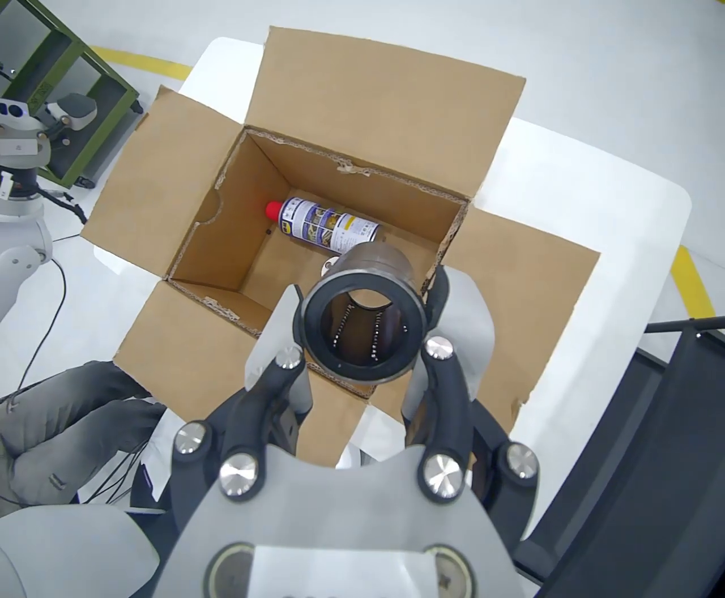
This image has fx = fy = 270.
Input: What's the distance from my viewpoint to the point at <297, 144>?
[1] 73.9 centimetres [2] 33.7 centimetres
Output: 2
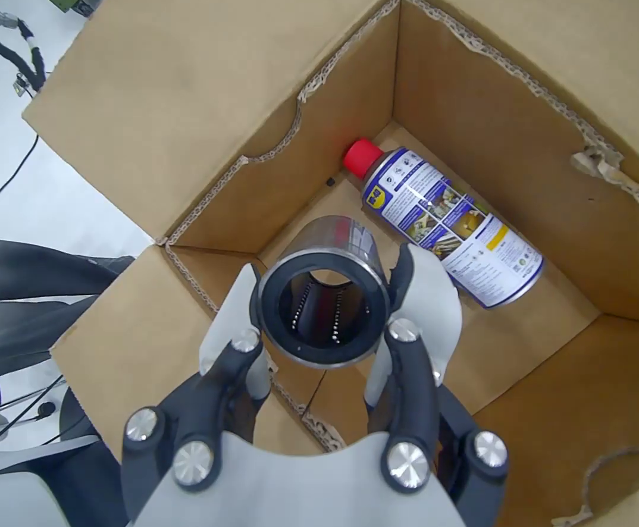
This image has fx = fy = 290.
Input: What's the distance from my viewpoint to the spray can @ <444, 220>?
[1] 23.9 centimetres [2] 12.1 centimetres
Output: 1
